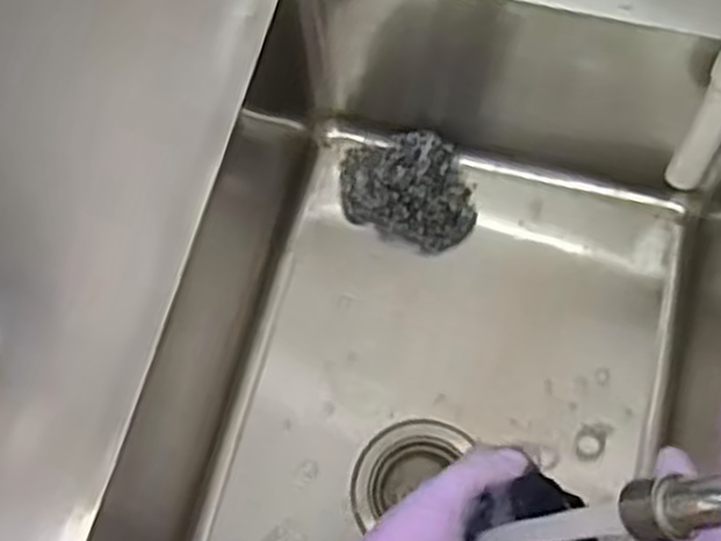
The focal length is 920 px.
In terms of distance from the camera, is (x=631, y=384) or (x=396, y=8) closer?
(x=631, y=384)

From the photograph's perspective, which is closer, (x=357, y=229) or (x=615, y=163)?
(x=357, y=229)

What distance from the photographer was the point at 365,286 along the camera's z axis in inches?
31.99

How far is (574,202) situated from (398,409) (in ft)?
0.814

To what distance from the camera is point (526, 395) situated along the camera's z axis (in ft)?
2.541

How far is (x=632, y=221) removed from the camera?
2.713 ft

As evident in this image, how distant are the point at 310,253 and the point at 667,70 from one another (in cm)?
37.7

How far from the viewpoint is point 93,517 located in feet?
1.700

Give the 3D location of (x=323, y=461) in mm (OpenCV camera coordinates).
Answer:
(-31, 158, 758)

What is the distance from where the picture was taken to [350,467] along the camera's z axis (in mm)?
756

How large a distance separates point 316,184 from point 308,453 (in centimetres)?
24.2

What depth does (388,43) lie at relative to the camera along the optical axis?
2.857 ft

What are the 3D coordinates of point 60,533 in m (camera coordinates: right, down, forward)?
(-0.168, 0.147, 0.513)

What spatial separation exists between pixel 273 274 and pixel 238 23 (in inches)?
8.43

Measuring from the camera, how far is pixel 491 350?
787 millimetres

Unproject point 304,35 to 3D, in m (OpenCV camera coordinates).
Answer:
(-0.044, -0.185, 0.723)

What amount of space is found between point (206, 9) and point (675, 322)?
468 millimetres

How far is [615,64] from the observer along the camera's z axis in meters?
0.875

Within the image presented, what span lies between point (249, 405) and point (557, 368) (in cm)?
26.2

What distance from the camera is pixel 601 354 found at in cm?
78.3

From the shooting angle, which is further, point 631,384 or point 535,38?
point 535,38
